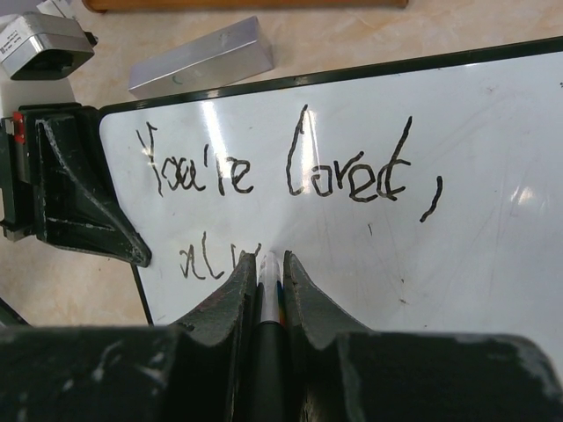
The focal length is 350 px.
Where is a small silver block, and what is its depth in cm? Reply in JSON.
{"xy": [202, 59], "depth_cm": 36.9}
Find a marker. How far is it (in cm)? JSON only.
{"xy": [269, 286], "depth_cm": 11.8}
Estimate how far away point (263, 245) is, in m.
0.221
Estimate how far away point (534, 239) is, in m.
0.162
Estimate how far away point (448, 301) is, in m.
0.188
